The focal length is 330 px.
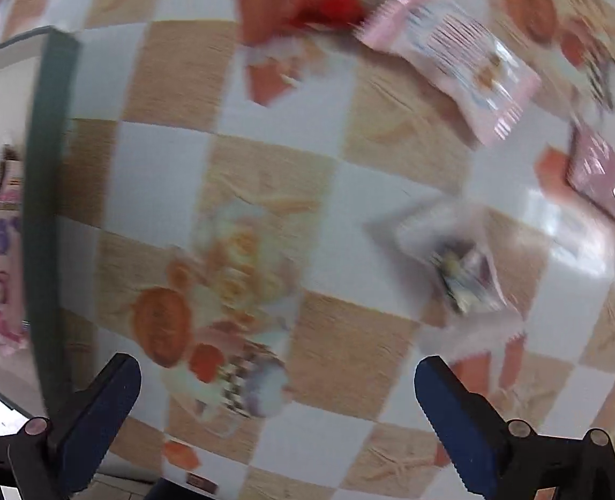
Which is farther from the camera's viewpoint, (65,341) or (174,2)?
(65,341)

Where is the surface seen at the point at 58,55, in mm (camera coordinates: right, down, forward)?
(-127, -105, 114)

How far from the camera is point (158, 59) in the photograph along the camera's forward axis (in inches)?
5.18

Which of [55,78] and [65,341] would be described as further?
[65,341]

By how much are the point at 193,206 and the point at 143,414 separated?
134 mm

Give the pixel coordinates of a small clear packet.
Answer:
[460, 260]

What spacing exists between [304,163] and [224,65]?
0.059 meters

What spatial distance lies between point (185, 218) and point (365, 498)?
0.188 m

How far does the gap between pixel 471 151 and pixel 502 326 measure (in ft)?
0.255

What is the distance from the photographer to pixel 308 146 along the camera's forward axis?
5.11 inches

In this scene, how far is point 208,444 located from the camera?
164 mm

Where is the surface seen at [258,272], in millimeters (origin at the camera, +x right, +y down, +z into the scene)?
(-21, 10, 142)

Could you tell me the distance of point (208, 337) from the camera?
151 millimetres

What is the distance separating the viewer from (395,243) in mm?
131

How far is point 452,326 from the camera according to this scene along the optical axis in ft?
0.436

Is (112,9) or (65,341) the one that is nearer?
(112,9)

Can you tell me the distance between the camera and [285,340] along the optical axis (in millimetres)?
146

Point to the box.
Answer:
[45,196]

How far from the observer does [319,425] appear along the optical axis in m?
0.151
